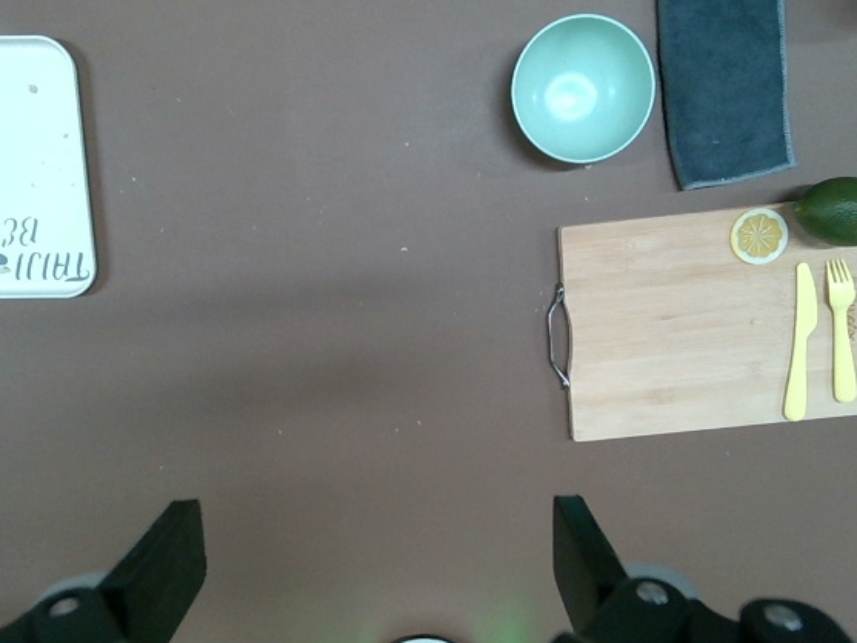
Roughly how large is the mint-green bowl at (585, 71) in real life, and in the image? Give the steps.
Real span ≈ 13.2 cm
Edges: (518, 121), (648, 56)
Apparent span = √((648 − 518)² + (121 − 56)²) = 145 px
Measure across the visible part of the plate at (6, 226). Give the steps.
Real span ≈ 26.8 cm
Edges: (7, 37), (10, 297)
Apparent span = √((10 − 7)² + (297 − 37)²) = 260 px
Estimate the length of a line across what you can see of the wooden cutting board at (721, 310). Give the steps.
Real span ≈ 23.6 cm
Edges: (713, 212), (731, 427)
Apparent span = √((731 − 713)² + (427 − 212)²) = 216 px
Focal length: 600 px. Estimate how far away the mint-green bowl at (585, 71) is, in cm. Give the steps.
Depth = focal length × real span / apparent span = 600 × 13.2 / 145 = 54.6 cm
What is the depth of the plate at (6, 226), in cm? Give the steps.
Depth = focal length × real span / apparent span = 600 × 26.8 / 260 = 61.8 cm
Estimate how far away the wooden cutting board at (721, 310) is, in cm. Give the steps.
Depth = focal length × real span / apparent span = 600 × 23.6 / 216 = 65.6 cm
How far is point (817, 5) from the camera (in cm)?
58.4
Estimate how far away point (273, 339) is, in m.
0.647
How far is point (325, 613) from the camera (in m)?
0.705
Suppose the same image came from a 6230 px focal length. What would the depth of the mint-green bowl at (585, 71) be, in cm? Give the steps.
Depth = focal length × real span / apparent span = 6230 × 13.2 / 145 = 567.1 cm
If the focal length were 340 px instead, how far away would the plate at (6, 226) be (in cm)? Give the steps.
Depth = focal length × real span / apparent span = 340 × 26.8 / 260 = 35.0 cm
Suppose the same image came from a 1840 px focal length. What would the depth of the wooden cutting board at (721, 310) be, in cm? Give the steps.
Depth = focal length × real span / apparent span = 1840 × 23.6 / 216 = 201.0 cm
